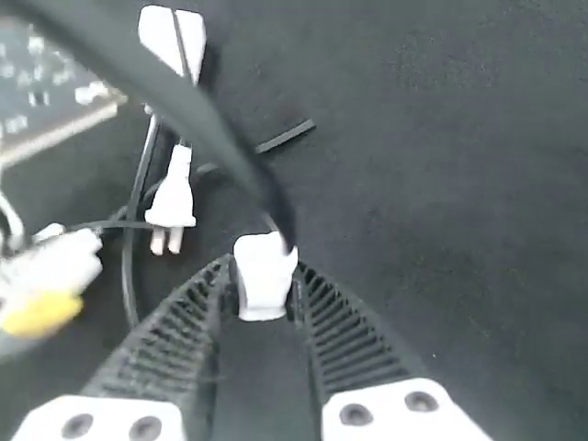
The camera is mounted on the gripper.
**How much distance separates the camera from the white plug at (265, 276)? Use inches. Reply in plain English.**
Along the camera's viewing axis, the white plug at (265, 276) is 4.8 inches out.

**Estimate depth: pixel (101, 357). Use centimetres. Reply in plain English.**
Pixel (101, 357) lies at roughly 20.6 centimetres from the camera.

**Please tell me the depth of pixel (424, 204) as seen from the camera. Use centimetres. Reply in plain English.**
Pixel (424, 204) appears at a camera distance of 22.8 centimetres.

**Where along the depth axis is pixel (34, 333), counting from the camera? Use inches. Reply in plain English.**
The depth of pixel (34, 333) is 6.9 inches.

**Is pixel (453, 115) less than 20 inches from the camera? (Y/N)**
Y.

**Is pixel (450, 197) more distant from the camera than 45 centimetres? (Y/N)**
N.

